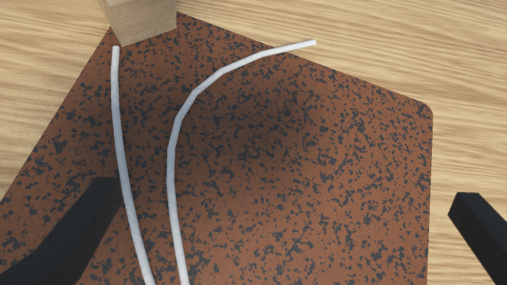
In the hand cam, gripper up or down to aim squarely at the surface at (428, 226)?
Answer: down
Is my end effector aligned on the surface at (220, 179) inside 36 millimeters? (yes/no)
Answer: no
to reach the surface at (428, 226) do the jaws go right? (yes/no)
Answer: yes
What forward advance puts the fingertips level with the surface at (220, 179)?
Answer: 86 millimeters
